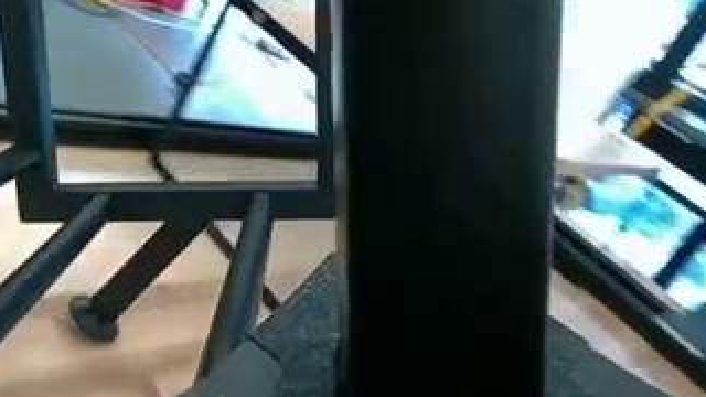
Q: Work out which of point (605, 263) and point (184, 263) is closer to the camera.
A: Point (184, 263)
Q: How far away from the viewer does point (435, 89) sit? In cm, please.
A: About 5.3 centimetres
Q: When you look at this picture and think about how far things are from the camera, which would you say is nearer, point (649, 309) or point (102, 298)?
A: Point (102, 298)
